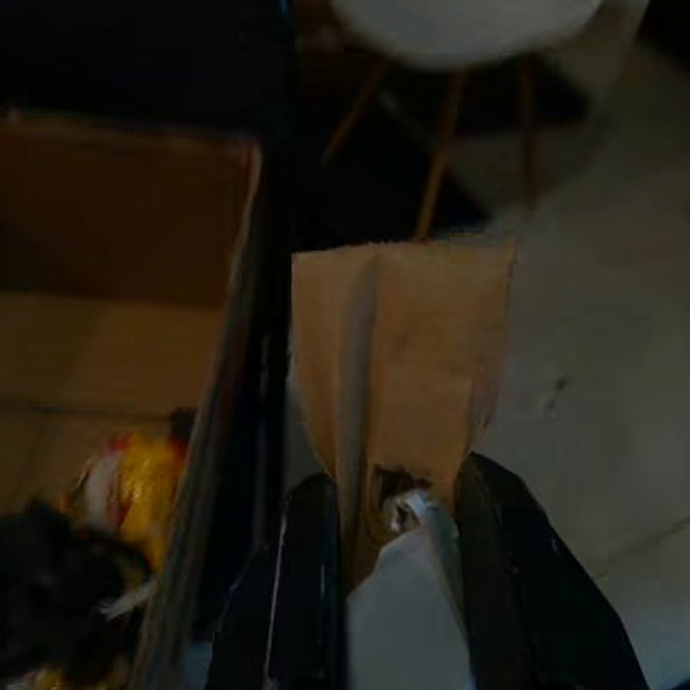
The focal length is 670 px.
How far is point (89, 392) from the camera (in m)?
0.53
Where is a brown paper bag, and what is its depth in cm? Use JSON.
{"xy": [397, 321], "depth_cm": 10.8}
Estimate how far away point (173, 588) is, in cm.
28.3
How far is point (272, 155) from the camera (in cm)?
50.5
